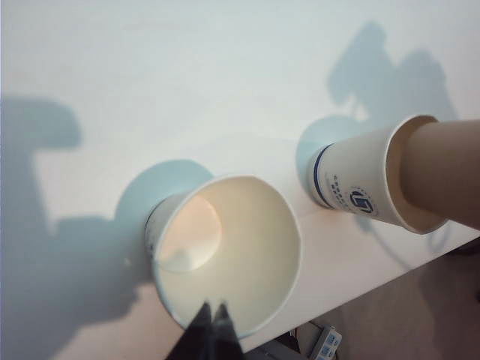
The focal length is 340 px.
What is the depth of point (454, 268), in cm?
166.7
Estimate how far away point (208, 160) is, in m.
0.239
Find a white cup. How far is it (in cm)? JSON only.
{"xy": [222, 240], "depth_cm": 24.2}
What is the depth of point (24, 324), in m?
0.190
